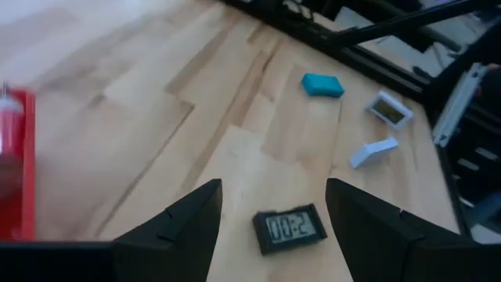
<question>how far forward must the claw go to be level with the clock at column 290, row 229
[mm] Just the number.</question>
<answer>89</answer>
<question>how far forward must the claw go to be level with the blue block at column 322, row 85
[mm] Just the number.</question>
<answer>295</answer>
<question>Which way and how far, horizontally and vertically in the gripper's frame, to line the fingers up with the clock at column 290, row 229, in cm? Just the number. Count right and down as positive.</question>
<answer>(2.3, 9.4)</answer>
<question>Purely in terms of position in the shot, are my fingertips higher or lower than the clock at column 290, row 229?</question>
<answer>higher</answer>
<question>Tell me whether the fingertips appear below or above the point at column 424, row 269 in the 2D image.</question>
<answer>above</answer>
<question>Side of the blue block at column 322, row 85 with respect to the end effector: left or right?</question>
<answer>right</answer>
